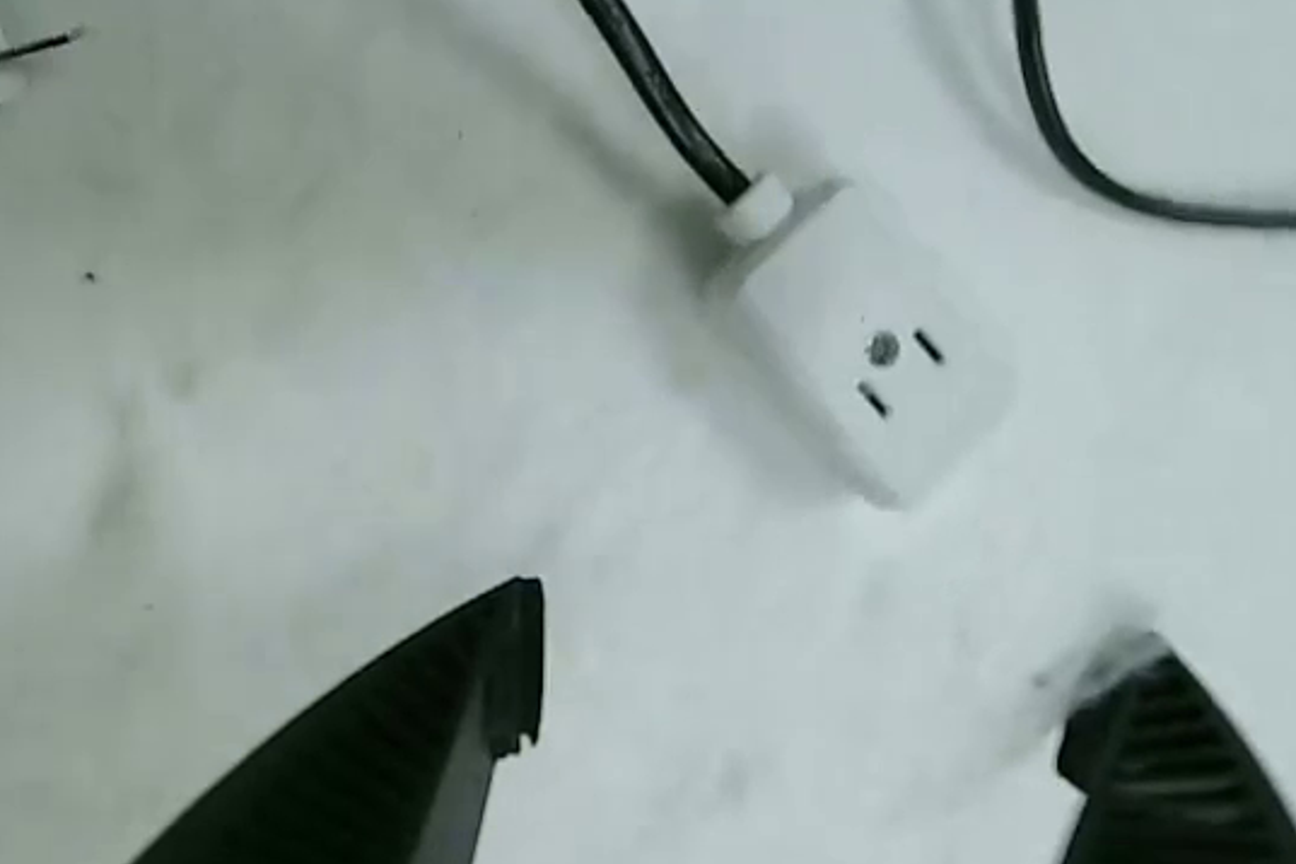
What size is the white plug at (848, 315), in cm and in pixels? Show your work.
Actual size ≈ 5.4 cm
Edge pixels: (746, 196), (967, 455)
Size in pixels = √((967 − 746)² + (455 − 196)²) = 340 px
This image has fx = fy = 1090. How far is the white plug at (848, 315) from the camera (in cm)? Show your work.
Depth = focal length × actual size ÷ size in pixels = 1090 × 5.4 ÷ 340 = 17.3 cm
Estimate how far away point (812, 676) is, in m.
0.201
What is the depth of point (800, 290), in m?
0.169
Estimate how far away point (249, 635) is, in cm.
18.4
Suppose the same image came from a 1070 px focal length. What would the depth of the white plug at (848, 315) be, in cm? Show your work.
Depth = focal length × actual size ÷ size in pixels = 1070 × 5.4 ÷ 340 = 17.0 cm
